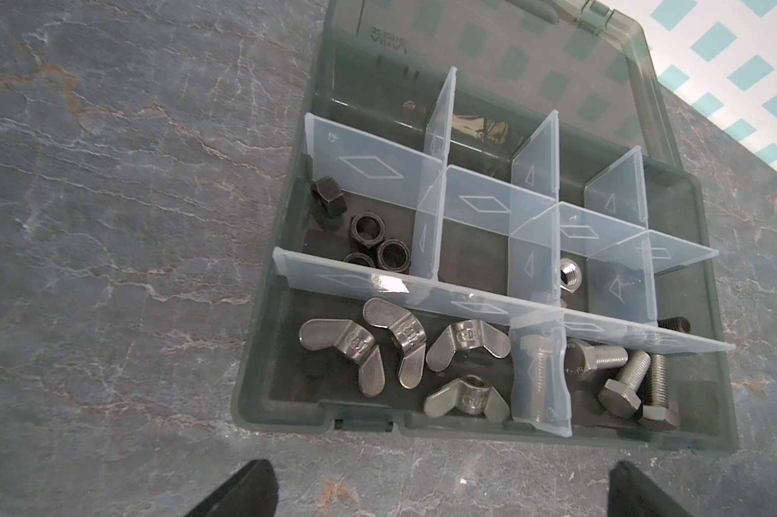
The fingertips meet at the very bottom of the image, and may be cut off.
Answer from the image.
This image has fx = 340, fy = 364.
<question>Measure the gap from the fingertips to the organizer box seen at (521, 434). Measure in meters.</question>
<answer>Estimated at 0.090 m.</answer>
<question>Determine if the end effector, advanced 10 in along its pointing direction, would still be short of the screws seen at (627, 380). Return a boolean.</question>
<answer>false</answer>
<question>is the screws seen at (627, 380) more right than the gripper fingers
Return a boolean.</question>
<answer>true</answer>
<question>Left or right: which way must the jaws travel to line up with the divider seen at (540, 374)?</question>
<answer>Going by the photo, right.</answer>
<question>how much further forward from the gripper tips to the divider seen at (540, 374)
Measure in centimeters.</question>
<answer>9.0 cm or so.</answer>
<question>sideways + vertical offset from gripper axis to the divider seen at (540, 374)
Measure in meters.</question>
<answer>The sideways and vertical offset from the gripper's axis to the divider seen at (540, 374) is 0.061 m right and 0.039 m down.</answer>
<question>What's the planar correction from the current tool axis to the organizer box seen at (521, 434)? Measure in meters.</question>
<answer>The gripper should go 0.044 m right and 0.050 m down.</answer>
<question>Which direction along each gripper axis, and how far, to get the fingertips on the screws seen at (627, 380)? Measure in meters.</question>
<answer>In the end effector's own frame, reaching the screws seen at (627, 380) takes a move of 0.138 m right, 0.074 m down and 0.124 m forward.</answer>
